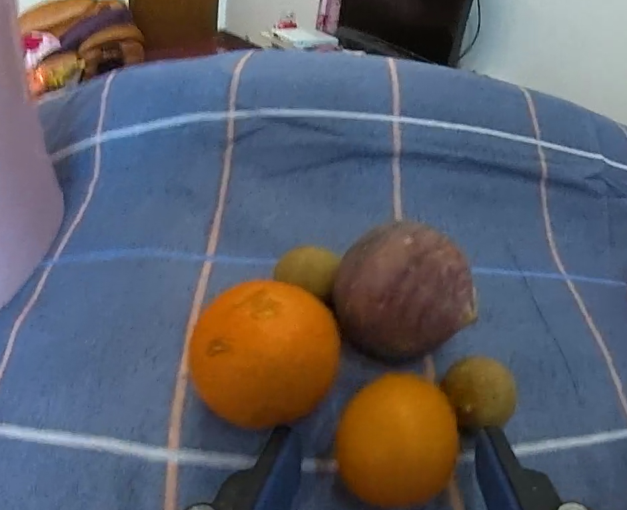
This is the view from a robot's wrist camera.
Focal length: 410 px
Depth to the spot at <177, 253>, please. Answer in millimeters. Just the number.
185
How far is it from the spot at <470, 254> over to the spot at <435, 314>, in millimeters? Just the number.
84
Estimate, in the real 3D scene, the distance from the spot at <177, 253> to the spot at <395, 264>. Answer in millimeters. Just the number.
107
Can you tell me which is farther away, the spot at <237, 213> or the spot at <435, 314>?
spot at <237, 213>
